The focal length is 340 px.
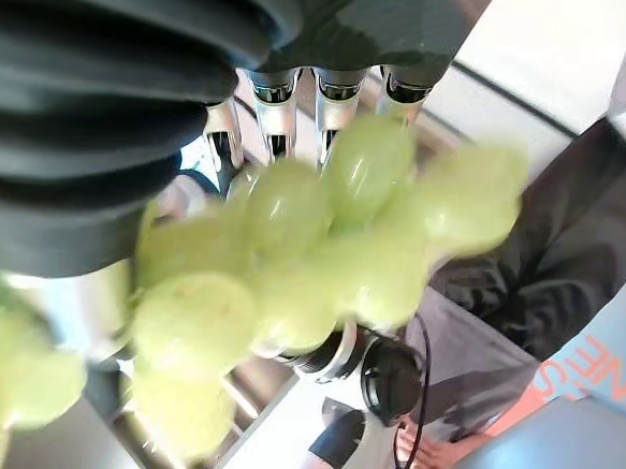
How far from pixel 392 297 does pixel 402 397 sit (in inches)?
7.86

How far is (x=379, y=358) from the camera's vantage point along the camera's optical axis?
265 millimetres

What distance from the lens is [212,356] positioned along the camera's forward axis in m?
0.075

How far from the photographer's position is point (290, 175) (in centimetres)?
10.3

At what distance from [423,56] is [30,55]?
0.078m

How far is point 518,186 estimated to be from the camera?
0.097 m

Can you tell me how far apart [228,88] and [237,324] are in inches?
2.03

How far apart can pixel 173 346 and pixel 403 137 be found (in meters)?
0.085

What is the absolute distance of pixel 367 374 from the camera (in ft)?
0.863

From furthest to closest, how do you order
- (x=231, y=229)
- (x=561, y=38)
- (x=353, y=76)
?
(x=561, y=38) > (x=353, y=76) > (x=231, y=229)

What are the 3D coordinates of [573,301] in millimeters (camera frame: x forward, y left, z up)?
(720, -548, -141)

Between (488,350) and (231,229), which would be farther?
(488,350)

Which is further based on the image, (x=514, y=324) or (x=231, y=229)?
(x=514, y=324)

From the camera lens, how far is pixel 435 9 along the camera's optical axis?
6.9 centimetres

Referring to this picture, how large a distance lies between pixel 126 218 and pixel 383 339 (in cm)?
24.7

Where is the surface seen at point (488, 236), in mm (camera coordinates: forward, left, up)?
(91, -46, -1)

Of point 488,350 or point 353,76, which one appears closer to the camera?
point 353,76

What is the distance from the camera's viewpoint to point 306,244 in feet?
0.337

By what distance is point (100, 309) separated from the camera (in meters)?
0.070

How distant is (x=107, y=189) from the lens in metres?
0.055

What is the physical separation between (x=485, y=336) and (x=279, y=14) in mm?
788

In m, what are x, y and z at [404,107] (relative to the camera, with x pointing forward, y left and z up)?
(0.117, -0.031, 0.042)

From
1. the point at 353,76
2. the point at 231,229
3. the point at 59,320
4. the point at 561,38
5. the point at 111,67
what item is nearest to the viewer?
the point at 111,67
